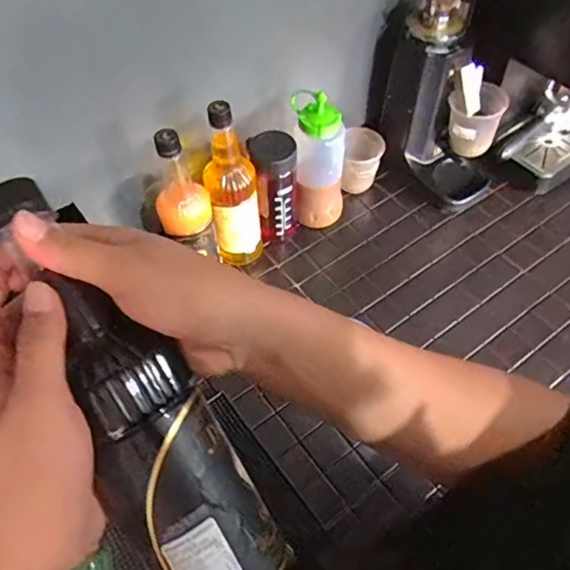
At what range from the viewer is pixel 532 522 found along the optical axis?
13.76 inches

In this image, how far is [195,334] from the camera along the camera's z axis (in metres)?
0.257

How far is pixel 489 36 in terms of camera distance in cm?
89.2

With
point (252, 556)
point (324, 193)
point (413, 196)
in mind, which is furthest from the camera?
point (413, 196)

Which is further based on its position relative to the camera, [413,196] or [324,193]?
[413,196]

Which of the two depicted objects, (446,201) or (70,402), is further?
(446,201)

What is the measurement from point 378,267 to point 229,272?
0.616 meters

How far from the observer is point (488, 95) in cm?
82.6

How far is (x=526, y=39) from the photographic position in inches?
32.56

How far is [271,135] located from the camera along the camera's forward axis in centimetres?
75.9

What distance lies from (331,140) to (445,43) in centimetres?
23.4

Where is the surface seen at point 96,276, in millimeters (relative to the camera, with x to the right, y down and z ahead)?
(-92, -4, 251)

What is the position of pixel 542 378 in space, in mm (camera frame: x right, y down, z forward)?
(367, 133, 736)

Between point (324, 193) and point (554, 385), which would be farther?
point (324, 193)

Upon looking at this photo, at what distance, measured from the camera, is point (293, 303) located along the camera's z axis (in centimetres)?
28.0

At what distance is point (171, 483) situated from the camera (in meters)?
0.263

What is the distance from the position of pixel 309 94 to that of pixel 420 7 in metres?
0.223

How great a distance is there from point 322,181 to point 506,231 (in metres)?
0.333

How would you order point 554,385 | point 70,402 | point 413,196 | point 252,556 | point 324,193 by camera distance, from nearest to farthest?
1. point 70,402
2. point 252,556
3. point 554,385
4. point 324,193
5. point 413,196

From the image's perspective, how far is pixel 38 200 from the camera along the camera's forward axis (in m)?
0.269

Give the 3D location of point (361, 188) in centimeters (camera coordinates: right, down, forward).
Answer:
(14.0, -17.6, 94.4)

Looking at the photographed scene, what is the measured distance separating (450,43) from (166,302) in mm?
724

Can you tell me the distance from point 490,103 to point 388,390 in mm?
701
